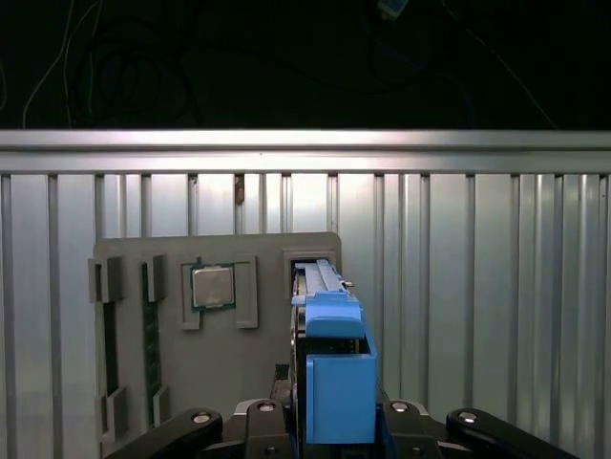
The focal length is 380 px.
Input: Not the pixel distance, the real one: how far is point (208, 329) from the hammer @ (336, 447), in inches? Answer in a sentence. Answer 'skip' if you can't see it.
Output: skip
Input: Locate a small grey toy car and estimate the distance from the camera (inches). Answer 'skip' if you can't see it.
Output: skip
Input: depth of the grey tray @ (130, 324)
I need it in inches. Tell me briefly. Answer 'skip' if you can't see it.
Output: 12.4 in, roughly.
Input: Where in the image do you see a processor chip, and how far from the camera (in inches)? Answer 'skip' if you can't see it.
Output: (212, 287), 12.1 in
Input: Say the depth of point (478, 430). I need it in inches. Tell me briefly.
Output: About 4.0 in.
